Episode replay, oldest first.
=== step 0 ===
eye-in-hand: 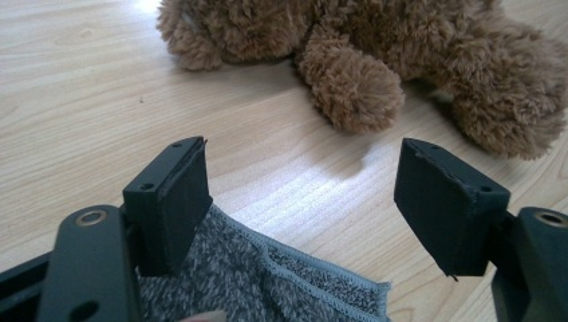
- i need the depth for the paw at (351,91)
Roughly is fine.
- 7 inches
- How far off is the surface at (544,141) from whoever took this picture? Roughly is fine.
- 8 inches
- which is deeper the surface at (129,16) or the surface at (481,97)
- The surface at (129,16)
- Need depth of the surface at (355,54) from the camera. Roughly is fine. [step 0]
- 8 inches
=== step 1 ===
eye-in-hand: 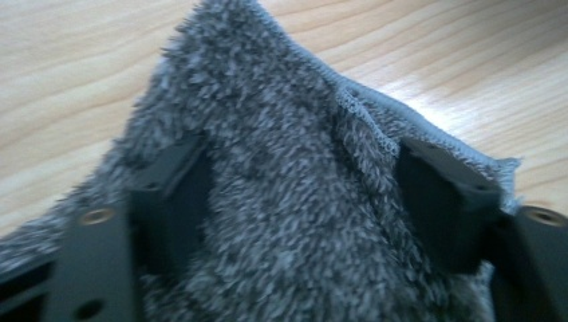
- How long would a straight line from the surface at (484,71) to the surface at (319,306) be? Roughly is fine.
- 5 inches
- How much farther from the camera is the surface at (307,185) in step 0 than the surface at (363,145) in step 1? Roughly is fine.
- 4 inches
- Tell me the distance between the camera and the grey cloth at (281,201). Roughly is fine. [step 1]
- 4 inches
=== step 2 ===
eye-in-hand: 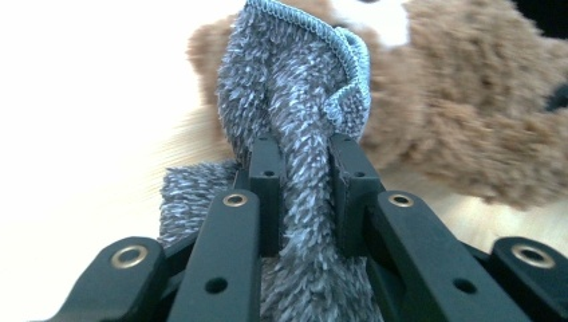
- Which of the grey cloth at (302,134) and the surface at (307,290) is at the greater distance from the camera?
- The grey cloth at (302,134)
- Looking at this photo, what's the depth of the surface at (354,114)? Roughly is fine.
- 5 inches
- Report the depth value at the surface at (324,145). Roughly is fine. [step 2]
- 4 inches
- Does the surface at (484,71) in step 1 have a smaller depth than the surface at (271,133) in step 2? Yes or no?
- No
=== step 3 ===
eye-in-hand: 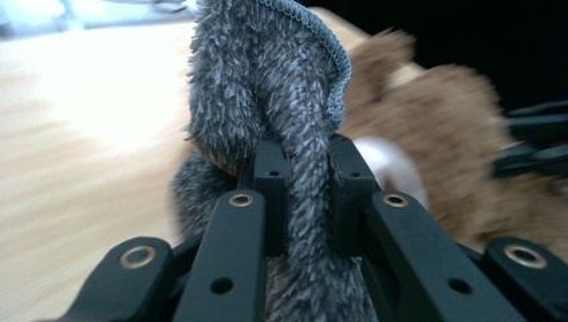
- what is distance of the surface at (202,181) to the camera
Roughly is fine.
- 5 inches
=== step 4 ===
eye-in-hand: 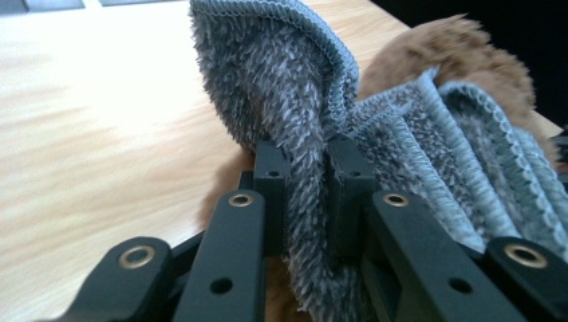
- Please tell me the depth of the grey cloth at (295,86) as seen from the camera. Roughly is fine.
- 4 inches
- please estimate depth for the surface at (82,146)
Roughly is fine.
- 9 inches
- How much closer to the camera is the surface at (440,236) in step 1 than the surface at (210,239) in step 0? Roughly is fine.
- 3 inches
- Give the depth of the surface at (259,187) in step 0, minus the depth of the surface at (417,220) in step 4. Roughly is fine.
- 5 inches
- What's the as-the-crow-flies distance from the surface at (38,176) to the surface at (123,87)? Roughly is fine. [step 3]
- 5 inches
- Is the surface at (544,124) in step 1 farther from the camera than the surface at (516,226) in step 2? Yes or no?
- No
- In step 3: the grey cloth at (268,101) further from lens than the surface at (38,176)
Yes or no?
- No
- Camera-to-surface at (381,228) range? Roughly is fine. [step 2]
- 3 inches
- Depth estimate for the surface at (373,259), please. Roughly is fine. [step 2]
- 3 inches
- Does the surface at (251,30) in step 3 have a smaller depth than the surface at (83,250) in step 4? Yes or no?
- Yes
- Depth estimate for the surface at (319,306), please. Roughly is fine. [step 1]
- 3 inches
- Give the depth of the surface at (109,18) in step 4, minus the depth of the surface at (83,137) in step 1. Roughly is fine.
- 9 inches
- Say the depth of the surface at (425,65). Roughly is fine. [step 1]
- 5 inches
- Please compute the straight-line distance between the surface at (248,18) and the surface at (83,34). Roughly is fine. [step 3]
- 15 inches
